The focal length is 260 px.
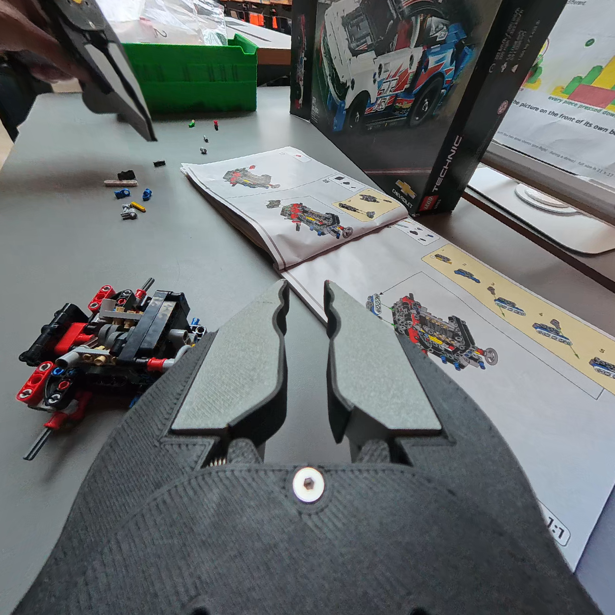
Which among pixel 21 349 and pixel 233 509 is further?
pixel 21 349

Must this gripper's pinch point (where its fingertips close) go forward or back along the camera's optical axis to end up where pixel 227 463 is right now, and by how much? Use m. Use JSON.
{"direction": "back", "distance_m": 0.095}

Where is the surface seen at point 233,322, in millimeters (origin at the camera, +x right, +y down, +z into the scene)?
(-29, 6, 100)

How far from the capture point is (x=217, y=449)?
2.39 inches

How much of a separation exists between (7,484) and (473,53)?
446 mm

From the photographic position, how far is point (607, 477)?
0.507ft

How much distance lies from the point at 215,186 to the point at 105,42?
211 mm

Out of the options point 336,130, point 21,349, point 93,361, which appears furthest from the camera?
point 336,130

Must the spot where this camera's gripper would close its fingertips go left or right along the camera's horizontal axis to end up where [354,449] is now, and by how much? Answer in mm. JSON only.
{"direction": "right", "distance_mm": 27}

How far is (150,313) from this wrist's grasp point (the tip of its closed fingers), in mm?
97

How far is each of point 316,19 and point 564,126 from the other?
1.393ft

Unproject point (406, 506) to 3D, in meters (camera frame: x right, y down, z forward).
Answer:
(0.018, 0.036, 0.047)

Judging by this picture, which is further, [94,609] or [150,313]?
[150,313]

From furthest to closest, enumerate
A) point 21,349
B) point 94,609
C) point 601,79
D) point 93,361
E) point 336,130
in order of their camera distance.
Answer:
point 336,130 > point 601,79 > point 21,349 > point 93,361 > point 94,609

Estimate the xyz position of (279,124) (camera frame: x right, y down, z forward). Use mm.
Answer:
(-58, -377, 532)

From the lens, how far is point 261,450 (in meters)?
0.152

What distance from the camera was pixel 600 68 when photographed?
10.00 inches

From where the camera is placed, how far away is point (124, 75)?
0.331m

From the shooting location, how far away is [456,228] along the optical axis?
326 mm

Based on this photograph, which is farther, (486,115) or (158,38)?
(158,38)

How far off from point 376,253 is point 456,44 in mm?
198

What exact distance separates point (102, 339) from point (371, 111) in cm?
42.4

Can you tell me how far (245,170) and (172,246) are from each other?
0.189 meters

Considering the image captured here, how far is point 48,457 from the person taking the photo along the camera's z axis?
0.146 meters

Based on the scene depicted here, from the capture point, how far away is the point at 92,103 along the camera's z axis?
331mm

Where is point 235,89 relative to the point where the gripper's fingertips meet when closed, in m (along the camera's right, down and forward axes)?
(-0.149, -0.440, 0.384)

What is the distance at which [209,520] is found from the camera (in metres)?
0.045
